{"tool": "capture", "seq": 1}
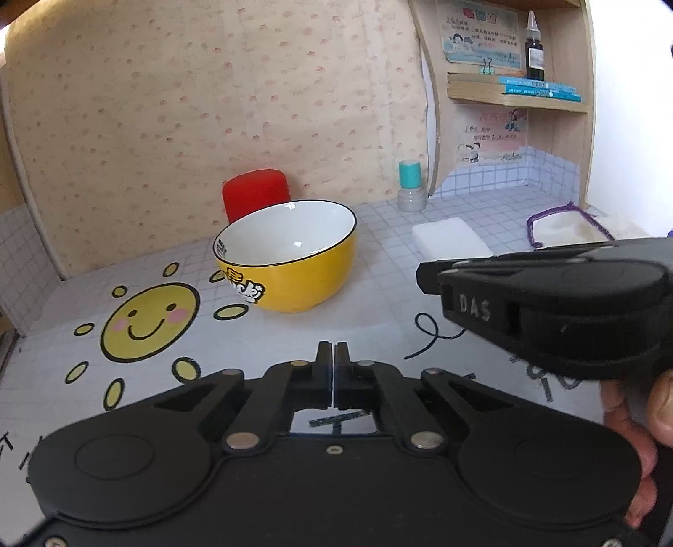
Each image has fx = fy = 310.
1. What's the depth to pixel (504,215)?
I'd estimate 33.9 centimeters.
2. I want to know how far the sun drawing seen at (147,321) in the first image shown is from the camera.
Roughly 25.6 centimeters from the viewpoint.
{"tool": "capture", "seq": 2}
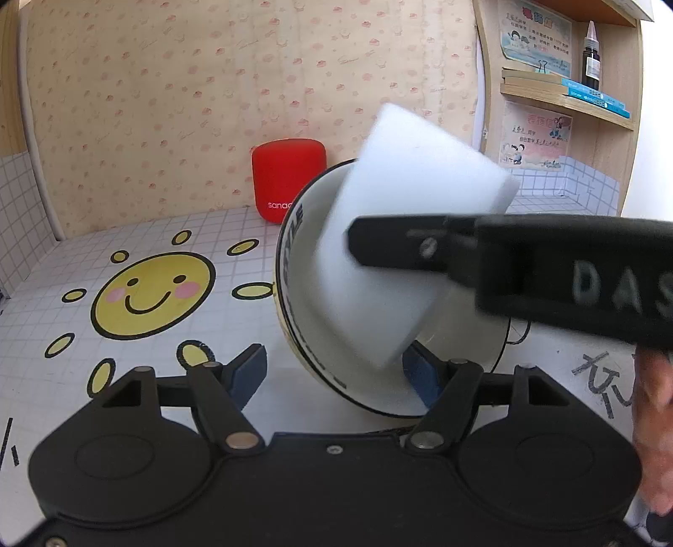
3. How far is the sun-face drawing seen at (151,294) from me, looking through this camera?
21.6 centimeters, roughly.
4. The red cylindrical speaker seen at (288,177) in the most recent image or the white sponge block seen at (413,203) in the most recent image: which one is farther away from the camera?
The red cylindrical speaker is further.
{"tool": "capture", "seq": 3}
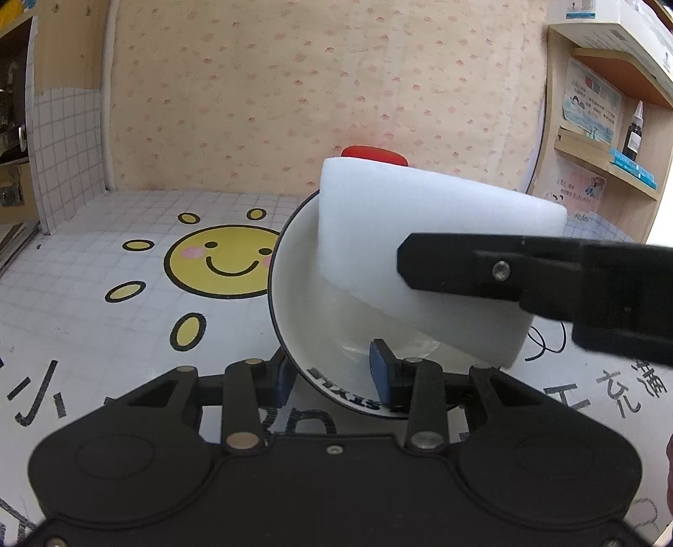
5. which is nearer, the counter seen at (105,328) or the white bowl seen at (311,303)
That's the white bowl.
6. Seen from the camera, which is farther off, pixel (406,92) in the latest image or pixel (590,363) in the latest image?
Pixel (406,92) in the latest image is the more distant one.
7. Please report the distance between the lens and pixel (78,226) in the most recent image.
Around 24.6 centimeters.
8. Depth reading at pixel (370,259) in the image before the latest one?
It's roughly 10.2 centimeters from the lens.
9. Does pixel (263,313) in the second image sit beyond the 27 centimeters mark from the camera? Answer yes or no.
no
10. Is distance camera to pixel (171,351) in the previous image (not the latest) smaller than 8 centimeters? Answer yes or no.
no
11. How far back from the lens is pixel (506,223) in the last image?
8.3 centimeters, roughly.
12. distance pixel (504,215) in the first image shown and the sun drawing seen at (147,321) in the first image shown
It comes to 41.1 centimeters.
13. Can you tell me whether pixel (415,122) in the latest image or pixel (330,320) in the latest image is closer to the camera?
Pixel (330,320) in the latest image.
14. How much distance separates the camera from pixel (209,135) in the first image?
It's roughly 31.9 centimeters from the lens.
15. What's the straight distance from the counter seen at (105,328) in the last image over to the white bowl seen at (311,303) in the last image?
Looks like 13.6 centimeters.
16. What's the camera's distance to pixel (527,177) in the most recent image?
Roughly 36.6 centimeters.
